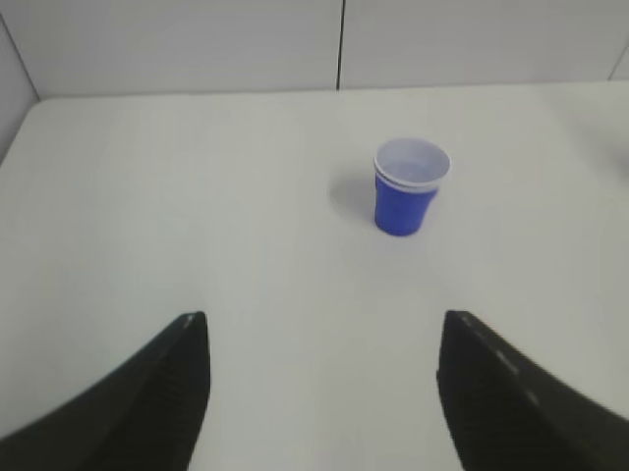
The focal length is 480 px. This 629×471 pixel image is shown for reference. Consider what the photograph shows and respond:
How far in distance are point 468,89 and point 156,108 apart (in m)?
0.40

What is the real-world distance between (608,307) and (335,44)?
418 millimetres

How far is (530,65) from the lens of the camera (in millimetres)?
651

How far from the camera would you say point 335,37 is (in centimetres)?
60.4

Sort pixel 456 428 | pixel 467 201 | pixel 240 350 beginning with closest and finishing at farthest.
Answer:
pixel 456 428 → pixel 240 350 → pixel 467 201

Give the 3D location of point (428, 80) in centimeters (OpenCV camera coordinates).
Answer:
(15.3, -18.5, 64.8)

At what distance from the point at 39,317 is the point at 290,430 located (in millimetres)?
233

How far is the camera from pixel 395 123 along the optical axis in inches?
23.48

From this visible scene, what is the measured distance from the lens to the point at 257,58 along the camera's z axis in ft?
2.02

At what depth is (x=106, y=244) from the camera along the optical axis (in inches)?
18.27

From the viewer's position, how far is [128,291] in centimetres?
42.9

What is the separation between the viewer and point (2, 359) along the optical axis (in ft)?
1.27

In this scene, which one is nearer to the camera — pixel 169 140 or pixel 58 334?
pixel 58 334

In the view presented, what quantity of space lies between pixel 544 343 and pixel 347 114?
0.34 m

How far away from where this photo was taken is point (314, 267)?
1.480 ft

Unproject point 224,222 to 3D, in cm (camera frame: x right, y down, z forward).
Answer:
(-9.0, 0.3, 48.5)

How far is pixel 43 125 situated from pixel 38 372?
0.33 meters

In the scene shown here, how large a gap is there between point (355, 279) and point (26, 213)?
1.099 feet

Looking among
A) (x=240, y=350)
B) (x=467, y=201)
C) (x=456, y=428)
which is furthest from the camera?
(x=467, y=201)

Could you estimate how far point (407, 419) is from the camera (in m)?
0.36

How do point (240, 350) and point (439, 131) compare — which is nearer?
point (240, 350)

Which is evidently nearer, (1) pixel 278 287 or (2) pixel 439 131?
(1) pixel 278 287

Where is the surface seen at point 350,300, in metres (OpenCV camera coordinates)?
(0.032, 0.072, 0.428)
